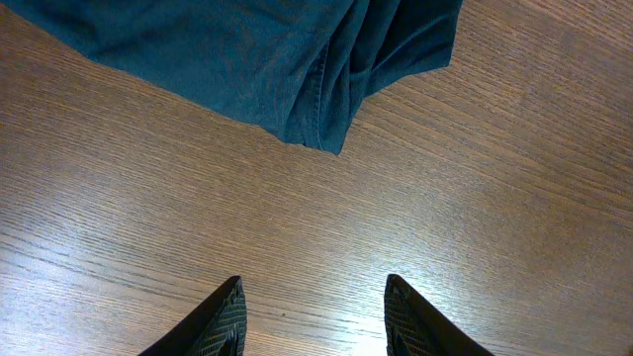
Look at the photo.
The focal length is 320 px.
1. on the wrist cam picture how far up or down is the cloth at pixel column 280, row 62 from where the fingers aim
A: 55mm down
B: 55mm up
B
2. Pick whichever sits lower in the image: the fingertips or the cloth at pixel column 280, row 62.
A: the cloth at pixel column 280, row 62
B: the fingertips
B
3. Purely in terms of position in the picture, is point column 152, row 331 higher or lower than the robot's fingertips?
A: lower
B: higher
A
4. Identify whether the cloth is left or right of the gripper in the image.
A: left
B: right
A
